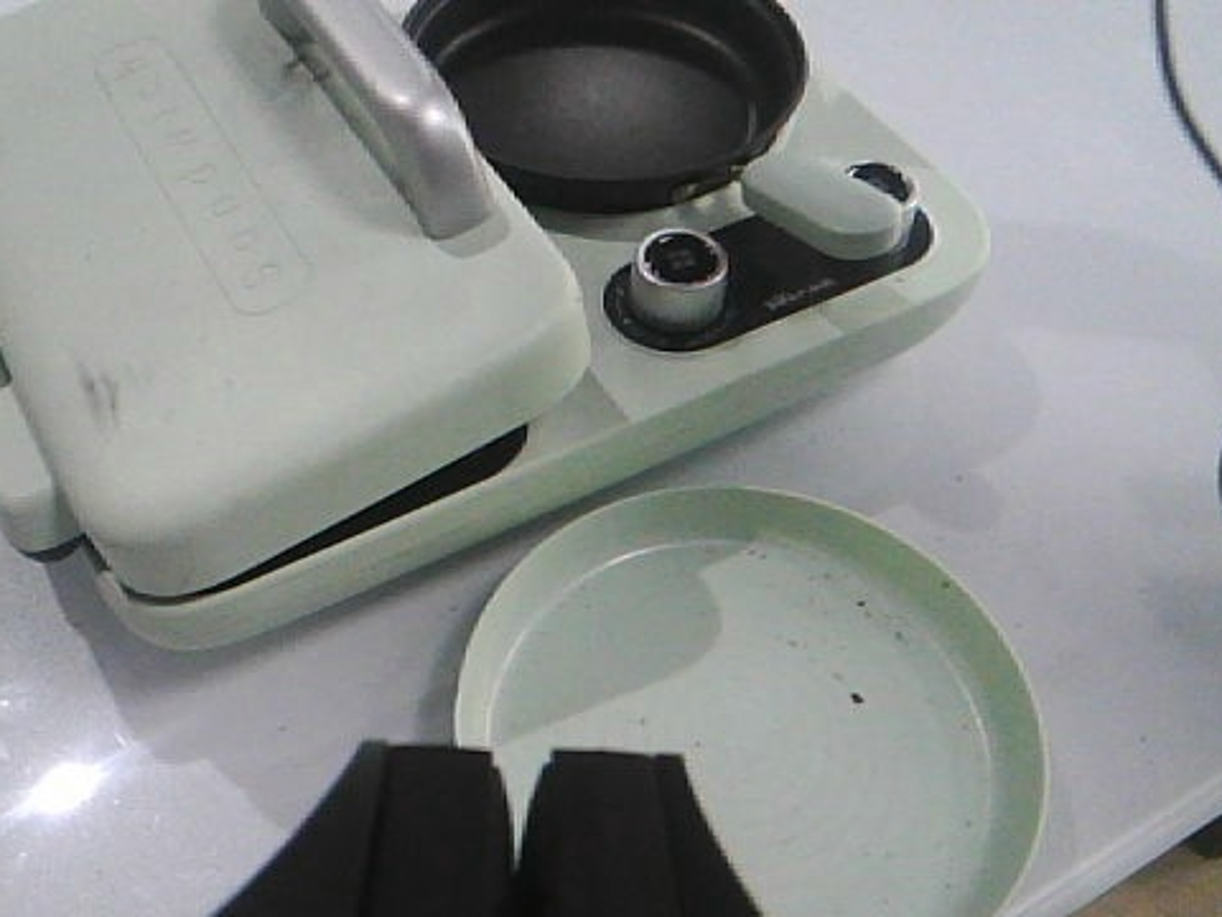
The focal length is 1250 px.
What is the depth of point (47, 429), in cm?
36.8
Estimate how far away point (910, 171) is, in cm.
49.4
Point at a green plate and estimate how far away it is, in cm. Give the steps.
Pixel: (765, 739)
Edges: (513, 572), (1026, 864)
Size in the image = sqrt((1026 - 513)^2 + (864 - 572)^2) = 590 px
True size: about 18.4 cm
Distance from the camera = focal length * true size / size in the image = 1250 * 18.4 / 590 = 39.0 cm
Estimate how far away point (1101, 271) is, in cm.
54.7
